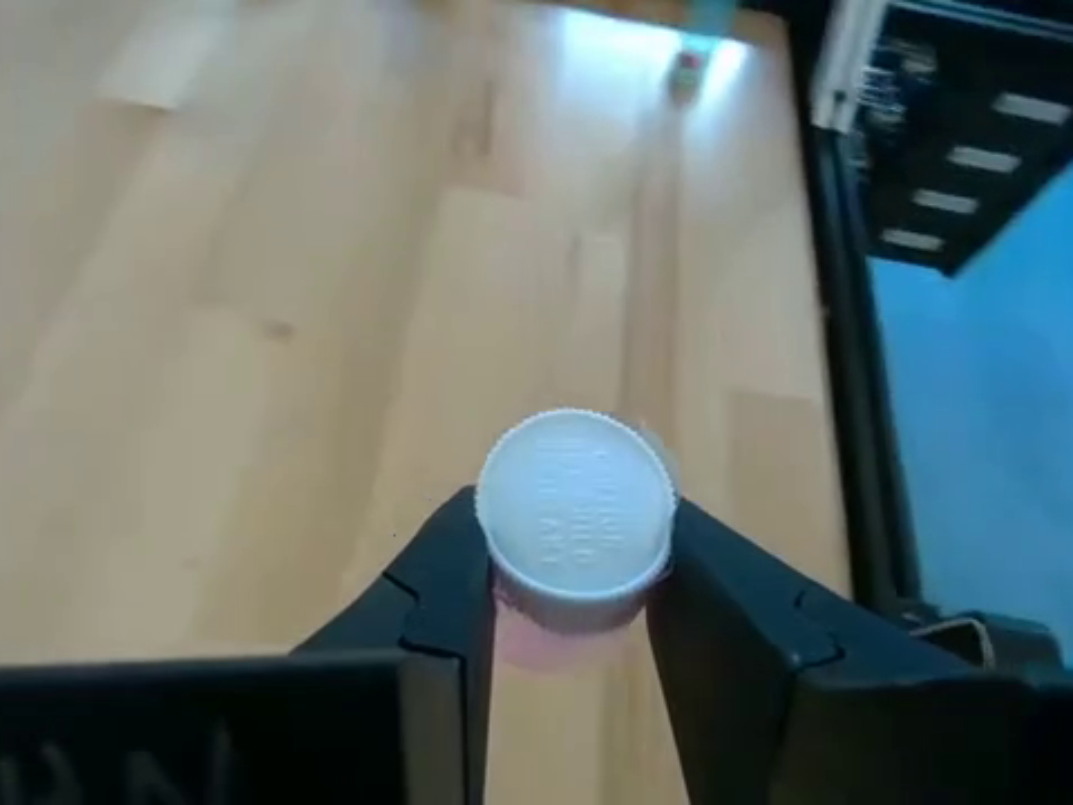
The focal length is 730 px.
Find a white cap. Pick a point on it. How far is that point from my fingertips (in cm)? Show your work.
Where the fingertips would meet: at (576, 535), depth ≈ 11.0 cm
White cap: at (575, 484), depth ≈ 9.5 cm
Forward = object depth - fingertip depth = 9.5 - 11.0 = -1.5 cm
Right of the fingertips ≈ -0.1 cm
Down from the fingertips ≈ -0.9 cm
Total distance = sqrt(forward^2 + right^2 + down^2) = sqrt((-1.5)^2 + (-0.1)^2 + (-0.9)^2) = 1.8 cm
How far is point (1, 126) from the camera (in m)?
0.342
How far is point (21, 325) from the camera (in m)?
0.290
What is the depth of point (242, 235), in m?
0.327
